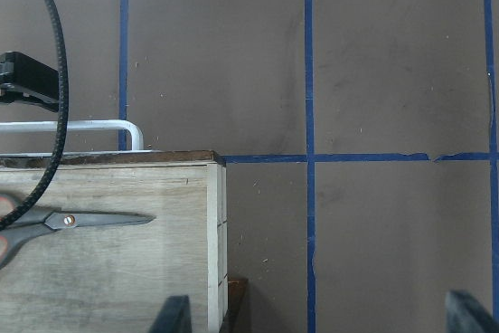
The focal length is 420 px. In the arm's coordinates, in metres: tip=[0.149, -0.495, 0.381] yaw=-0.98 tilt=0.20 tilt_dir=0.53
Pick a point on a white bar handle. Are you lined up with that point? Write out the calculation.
White bar handle: at (80, 125)
Spot straight below the gripper: (293, 226)
Gap right in the picture ≈ -0.203 m
Gap up in the picture ≈ 0.110 m
Picture right, in the arm's axes = (cos(yaw), sin(yaw)) = (cos(-0.98), sin(-0.98)) = (0.557, -0.830)
Picture up, in the arm's axes = (-sin(yaw), cos(yaw)) = (0.830, 0.557)
Move = gap right * picture right + gap up * picture up = -0.203 * (0.557, -0.830) + 0.110 * (0.830, 0.557) = (-0.022, 0.230) m
Goal = tip + move = (0.149, -0.495) + (-0.022, 0.230) = (0.127, -0.265) m
Distance to move = sqrt((-0.022)^2 + 0.230^2) = 0.231 m
Lined up (within 0.02 m)? 0.231 >= 0.02, so no
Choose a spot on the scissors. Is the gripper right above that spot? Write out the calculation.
Scissors: at (40, 222)
Spot straight below the gripper: (293, 226)
Gap right in the picture ≈ -0.252 m
Gap up in the picture ≈ 0.018 m
Picture right, in the arm's axes = (cos(yaw), sin(yaw)) = (cos(-0.98), sin(-0.98)) = (0.557, -0.830)
Picture up, in the arm's axes = (-sin(yaw), cos(yaw)) = (0.830, 0.557)
Move = gap right * picture right + gap up * picture up = -0.252 * (0.557, -0.830) + 0.018 * (0.830, 0.557) = (-0.125, 0.219) m
Goal = tip + move = (0.149, -0.495) + (-0.125, 0.219) = (0.024, -0.276) m
Distance to move = sqrt((-0.125)^2 + 0.219^2) = 0.252 m
Lined up (within 0.02 m)? 0.252 >= 0.02, so no
